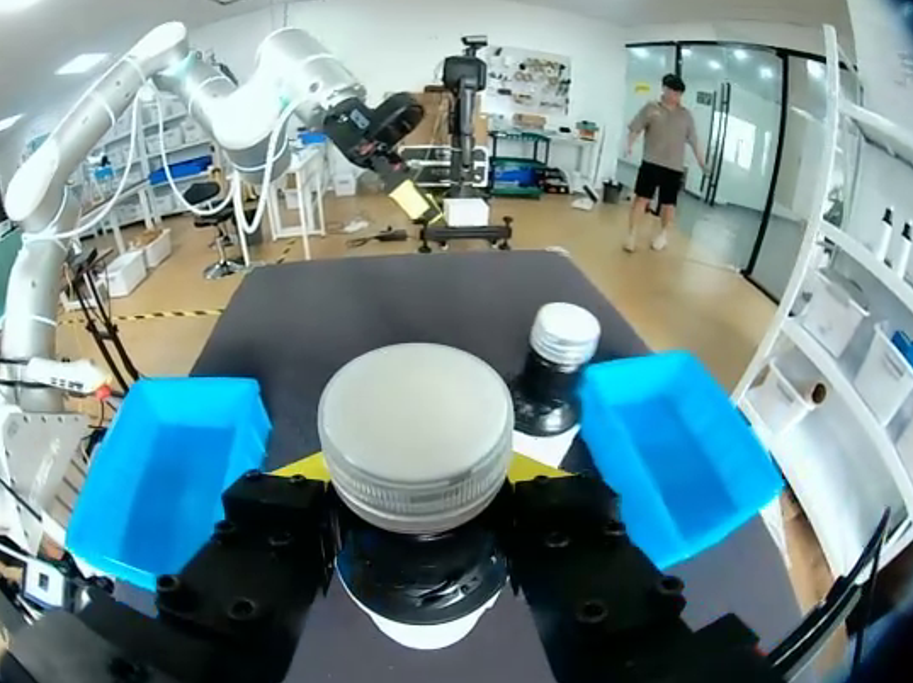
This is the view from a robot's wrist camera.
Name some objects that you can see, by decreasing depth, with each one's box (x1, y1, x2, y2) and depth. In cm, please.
- pegboard: [483, 46, 571, 117], 354.0 cm
- cardboard box: [401, 87, 490, 146], 344.2 cm
- white storage bin: [163, 127, 184, 150], 308.3 cm
- white storage bin: [143, 229, 172, 270], 228.5 cm
- black office chair: [184, 182, 245, 280], 208.6 cm
- blue plastic bin: [580, 352, 782, 569], 30.6 cm

